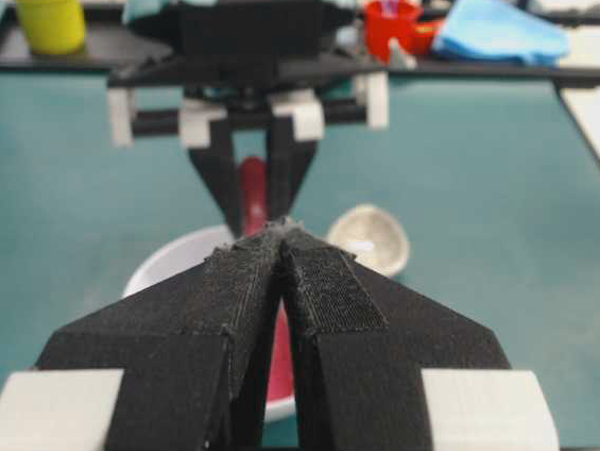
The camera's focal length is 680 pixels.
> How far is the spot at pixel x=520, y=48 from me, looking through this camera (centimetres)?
around 74.7 centimetres
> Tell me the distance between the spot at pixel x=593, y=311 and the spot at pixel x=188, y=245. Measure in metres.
around 0.275 metres
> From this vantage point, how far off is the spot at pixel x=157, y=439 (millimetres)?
around 53 millimetres
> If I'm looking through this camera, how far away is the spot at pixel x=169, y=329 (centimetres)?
around 6.7 centimetres
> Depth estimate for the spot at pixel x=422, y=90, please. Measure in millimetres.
around 693 millimetres
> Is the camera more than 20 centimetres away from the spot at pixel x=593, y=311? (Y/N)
Y
